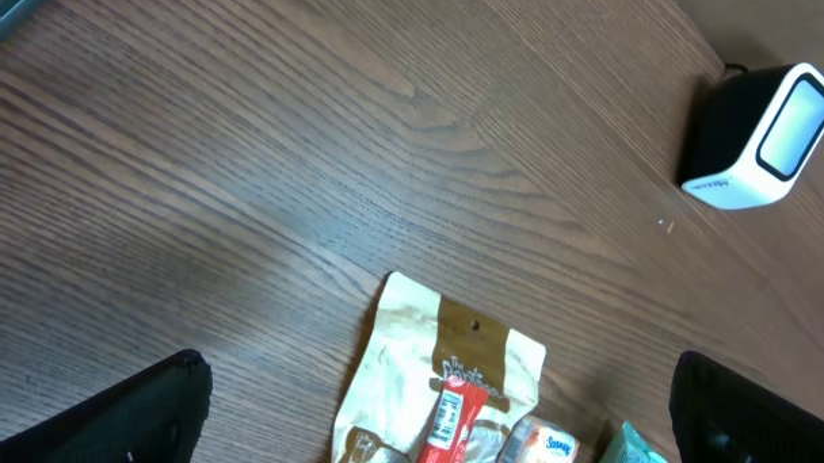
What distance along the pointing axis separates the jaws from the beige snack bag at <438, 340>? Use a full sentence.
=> The forward offset of the beige snack bag at <438, 340> from the gripper's fingertips along the tool axis is 0.153 m.
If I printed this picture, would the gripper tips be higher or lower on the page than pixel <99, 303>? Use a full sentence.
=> In the picture, the gripper tips appear lower than pixel <99, 303>.
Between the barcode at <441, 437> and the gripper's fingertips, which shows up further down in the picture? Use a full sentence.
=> The barcode at <441, 437> is further down in the picture.
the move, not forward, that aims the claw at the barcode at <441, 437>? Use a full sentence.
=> Lining the jaws up with the barcode at <441, 437> requires a translation of 0.004 m to the right and 0.166 m down.
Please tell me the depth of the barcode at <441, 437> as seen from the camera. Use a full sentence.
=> From the viewpoint of this photo, the barcode at <441, 437> is 0.268 m away.
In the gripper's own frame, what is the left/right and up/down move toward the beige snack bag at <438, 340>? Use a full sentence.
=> Aligning the claw with the beige snack bag at <438, 340> in the tool frame takes 0.003 m to the right and 0.125 m down.
